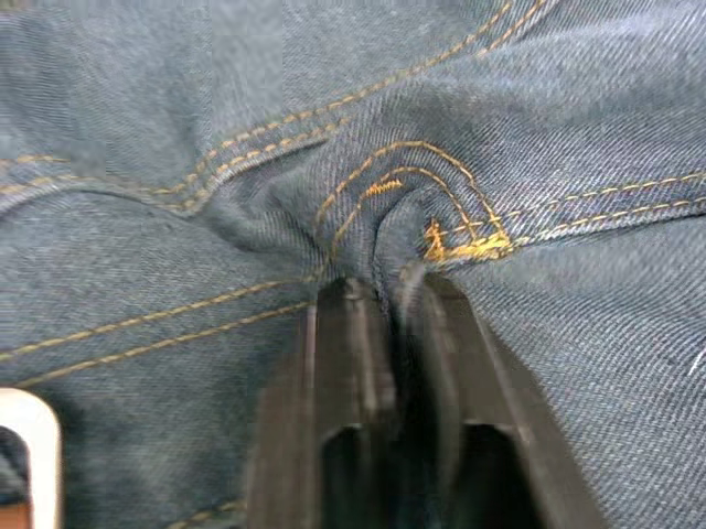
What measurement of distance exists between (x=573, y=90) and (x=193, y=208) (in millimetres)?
90

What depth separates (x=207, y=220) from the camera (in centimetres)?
10.0

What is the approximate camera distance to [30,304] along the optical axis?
0.09 metres

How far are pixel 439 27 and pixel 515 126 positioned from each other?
3.5 cm

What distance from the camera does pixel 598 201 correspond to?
0.312 feet

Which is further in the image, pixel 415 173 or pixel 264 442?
pixel 415 173

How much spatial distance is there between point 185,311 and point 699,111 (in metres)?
0.12

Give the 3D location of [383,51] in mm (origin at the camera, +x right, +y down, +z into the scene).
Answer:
(8, -53, 109)

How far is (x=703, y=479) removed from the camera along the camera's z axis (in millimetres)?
73

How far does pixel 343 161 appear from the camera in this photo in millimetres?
94

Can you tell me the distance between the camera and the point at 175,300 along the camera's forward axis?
0.299ft

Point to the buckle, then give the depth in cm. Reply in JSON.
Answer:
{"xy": [27, 441], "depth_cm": 7.2}

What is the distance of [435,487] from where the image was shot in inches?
2.59

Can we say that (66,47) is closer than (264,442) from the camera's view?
No

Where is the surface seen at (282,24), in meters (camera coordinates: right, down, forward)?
(-0.017, -0.060, 0.111)

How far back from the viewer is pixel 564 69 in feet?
0.32

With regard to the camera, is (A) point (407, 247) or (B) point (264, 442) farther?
(A) point (407, 247)

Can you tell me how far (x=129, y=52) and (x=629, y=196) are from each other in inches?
4.98
